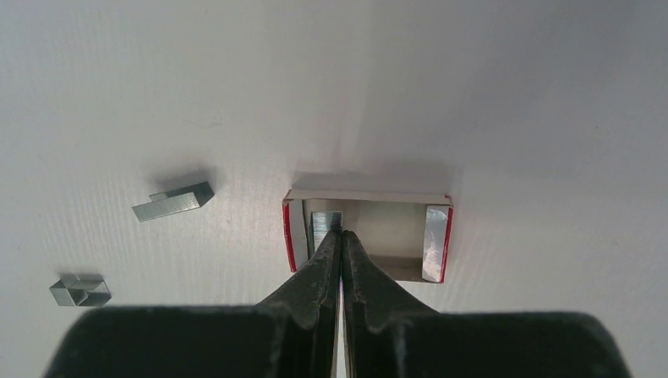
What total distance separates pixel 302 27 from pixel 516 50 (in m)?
0.074

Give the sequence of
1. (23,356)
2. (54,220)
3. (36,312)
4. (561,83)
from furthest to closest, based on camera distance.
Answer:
1. (23,356)
2. (36,312)
3. (54,220)
4. (561,83)

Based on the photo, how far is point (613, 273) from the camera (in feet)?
0.479

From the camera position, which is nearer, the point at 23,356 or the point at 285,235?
the point at 285,235

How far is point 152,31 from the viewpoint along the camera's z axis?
0.464ft

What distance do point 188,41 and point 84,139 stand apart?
0.072 m

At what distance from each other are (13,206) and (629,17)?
281 millimetres

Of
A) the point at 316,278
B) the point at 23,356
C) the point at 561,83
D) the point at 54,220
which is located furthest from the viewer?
the point at 23,356

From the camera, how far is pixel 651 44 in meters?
0.112

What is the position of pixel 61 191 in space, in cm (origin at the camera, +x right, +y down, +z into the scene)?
(-13.6, 0.1, 18.4)

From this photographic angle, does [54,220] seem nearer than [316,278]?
No

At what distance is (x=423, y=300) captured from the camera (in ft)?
0.557

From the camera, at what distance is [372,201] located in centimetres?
15.0

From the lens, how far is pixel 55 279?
0.699ft

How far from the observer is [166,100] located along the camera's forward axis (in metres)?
0.152

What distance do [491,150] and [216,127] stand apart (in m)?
0.110

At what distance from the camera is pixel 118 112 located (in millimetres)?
159

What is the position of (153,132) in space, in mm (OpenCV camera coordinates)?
(-78, -25, 160)

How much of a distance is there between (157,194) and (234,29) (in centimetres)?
8.5

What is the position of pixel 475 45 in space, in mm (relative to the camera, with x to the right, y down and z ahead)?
(48, -49, 122)

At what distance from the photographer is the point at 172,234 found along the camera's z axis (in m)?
0.182

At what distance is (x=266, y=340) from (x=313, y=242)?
0.435ft

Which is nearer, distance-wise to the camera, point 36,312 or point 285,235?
point 285,235
